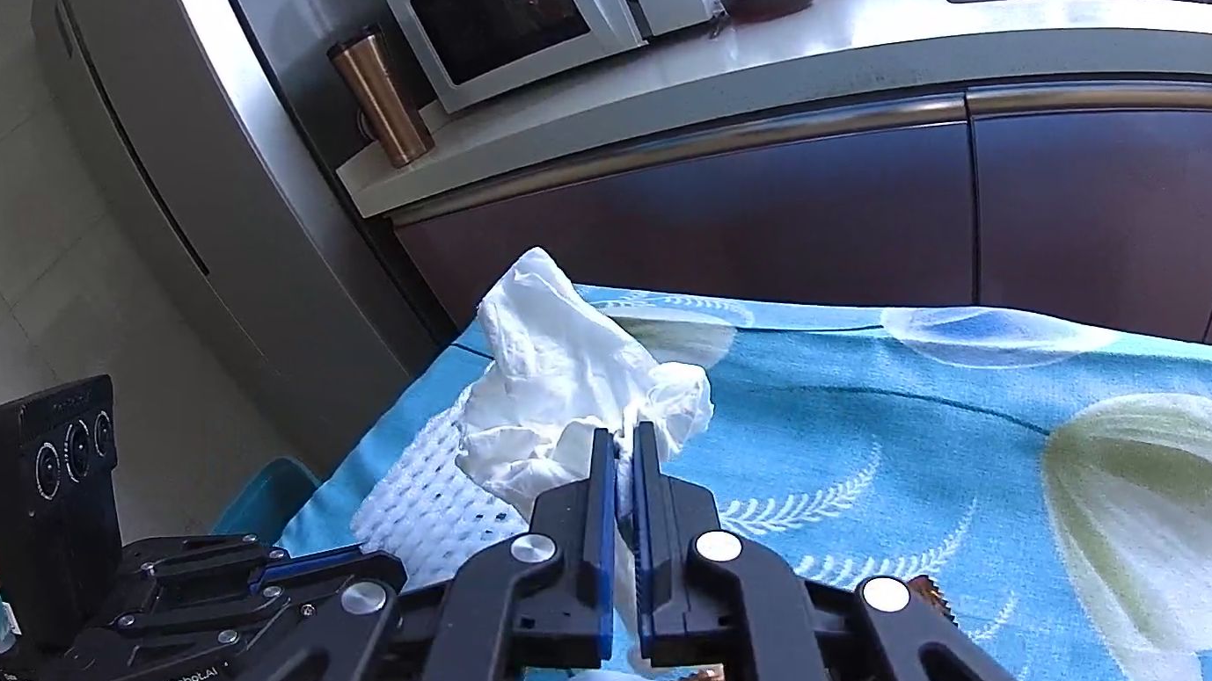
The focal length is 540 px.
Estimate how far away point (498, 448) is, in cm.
14.5
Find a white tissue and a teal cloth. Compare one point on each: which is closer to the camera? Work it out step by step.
White tissue: at (566, 375), depth ~ 15.5 cm
Teal cloth: at (840, 423), depth ~ 21.8 cm
Depths: 15.5 < 21.8
Answer: white tissue
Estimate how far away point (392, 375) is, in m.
0.818
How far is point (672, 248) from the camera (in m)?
0.573
